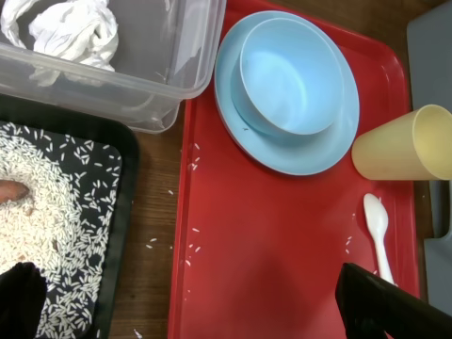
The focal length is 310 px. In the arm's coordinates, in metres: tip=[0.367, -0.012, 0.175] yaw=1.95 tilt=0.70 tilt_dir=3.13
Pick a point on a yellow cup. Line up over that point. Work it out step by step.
Yellow cup: pixel (412, 150)
Spot straight below the gripper: (126, 246)
Gap right in the picture ≈ 0.256 m
Gap up in the picture ≈ 0.089 m
Picture right, in the arm's axes = (cos(yaw), sin(yaw)) = (cos(1.95), sin(1.95)) = (-0.370, 0.929)
Picture up, in the arm's axes = (-sin(yaw), cos(yaw)) = (-0.929, -0.370)
Move = gap right × picture right + gap up × picture up = 0.256 × (-0.370, 0.929) + 0.089 × (-0.929, -0.370) = (-0.177, 0.205) m
New position = tip + move = (0.367, -0.012) + (-0.177, 0.205) = (0.190, 0.193) m
Distance to move = √((-0.177)² + 0.205²) = 0.271 m
Lined up already (within 0.02 m)? 0.271 ≥ 0.02, so no
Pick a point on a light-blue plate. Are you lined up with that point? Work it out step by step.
Light-blue plate: pixel (301, 154)
Spot straight below the gripper: (126, 246)
Gap right in the picture ≈ 0.189 m
Gap up in the picture ≈ 0.096 m
Picture right, in the arm's axes = (cos(yaw), sin(yaw)) = (cos(1.95), sin(1.95)) = (-0.370, 0.929)
Picture up, in the arm's axes = (-sin(yaw), cos(yaw)) = (-0.929, -0.370)
Move = gap right × picture right + gap up × picture up = 0.189 × (-0.370, 0.929) + 0.096 × (-0.929, -0.370) = (-0.159, 0.140) m
New position = tip + move = (0.367, -0.012) + (-0.159, 0.140) = (0.208, 0.128) m
Distance to move = √((-0.159)² + 0.140²) = 0.212 m
Lined up (within 0.02 m)? 0.212 ≥ 0.02, so no
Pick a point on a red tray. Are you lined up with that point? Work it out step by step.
Red tray: pixel (275, 220)
Spot straight below the gripper: (126, 246)
Gap right in the picture ≈ 0.155 m
Gap up in the picture ≈ 0.023 m
Picture right, in the arm's axes = (cos(yaw), sin(yaw)) = (cos(1.95), sin(1.95)) = (-0.370, 0.929)
Picture up, in the arm's axes = (-sin(yaw), cos(yaw)) = (-0.929, -0.370)
Move = gap right × picture right + gap up × picture up = 0.155 × (-0.370, 0.929) + 0.023 × (-0.929, -0.370) = (-0.079, 0.135) m
New position = tip + move = (0.367, -0.012) + (-0.079, 0.135) = (0.288, 0.123) m
Distance to move = √((-0.079)² + 0.135²) = 0.156 m
Lined up (within 0.02 m)? 0.156 ≥ 0.02, so no
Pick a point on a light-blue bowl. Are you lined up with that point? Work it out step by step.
Light-blue bowl: pixel (287, 78)
Spot straight below the gripper: (126, 246)
Gap right in the picture ≈ 0.175 m
Gap up in the picture ≈ 0.184 m
Picture right, in the arm's axes = (cos(yaw), sin(yaw)) = (cos(1.95), sin(1.95)) = (-0.370, 0.929)
Picture up, in the arm's axes = (-sin(yaw), cos(yaw)) = (-0.929, -0.370)
Move = gap right × picture right + gap up × picture up = 0.175 × (-0.370, 0.929) + 0.184 × (-0.929, -0.370) = (-0.236, 0.094) m
New position = tip + move = (0.367, -0.012) + (-0.236, 0.094) = (0.131, 0.082) m
Distance to move = √((-0.236)² + 0.094²) = 0.254 m
Lined up (within 0.02 m)? 0.254 ≥ 0.02, so no
